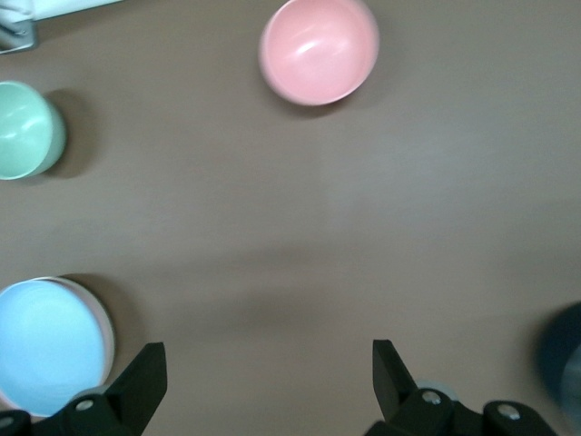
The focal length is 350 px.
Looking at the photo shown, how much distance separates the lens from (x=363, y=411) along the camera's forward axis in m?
0.469

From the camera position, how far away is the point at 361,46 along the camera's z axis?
1.407ft

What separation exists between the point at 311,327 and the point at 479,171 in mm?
301

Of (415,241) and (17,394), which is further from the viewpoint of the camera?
(17,394)

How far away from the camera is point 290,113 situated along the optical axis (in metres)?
0.473

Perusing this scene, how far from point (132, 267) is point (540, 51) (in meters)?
0.611

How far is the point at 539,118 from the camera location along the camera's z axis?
1.414 ft

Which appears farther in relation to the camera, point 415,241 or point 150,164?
point 150,164

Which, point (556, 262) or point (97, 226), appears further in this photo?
point (97, 226)

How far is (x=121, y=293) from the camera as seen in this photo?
515 mm

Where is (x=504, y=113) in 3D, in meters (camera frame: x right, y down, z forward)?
(0.265, -0.133, 0.436)

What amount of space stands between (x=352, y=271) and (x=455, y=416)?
0.372 m

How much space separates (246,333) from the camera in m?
0.492

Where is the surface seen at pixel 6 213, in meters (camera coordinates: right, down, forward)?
(-0.444, -0.010, 0.540)

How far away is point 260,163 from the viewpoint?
483 mm

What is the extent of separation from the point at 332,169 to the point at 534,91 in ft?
0.870

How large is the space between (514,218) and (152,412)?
1.508ft

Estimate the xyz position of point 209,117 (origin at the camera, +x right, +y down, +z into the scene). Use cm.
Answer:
(-11.7, -14.2, 49.0)

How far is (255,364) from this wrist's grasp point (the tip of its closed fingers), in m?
0.360

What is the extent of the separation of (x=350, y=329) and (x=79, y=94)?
1.703 feet

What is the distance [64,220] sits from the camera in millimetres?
526

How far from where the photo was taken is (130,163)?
50.9cm

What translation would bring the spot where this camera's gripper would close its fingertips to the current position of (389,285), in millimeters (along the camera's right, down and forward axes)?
(139, 27, 298)

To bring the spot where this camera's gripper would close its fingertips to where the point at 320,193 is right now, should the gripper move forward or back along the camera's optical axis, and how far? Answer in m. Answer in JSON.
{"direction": "forward", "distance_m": 0.314}

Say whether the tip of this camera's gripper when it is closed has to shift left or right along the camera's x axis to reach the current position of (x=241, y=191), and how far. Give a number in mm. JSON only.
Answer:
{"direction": "left", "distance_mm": 61}
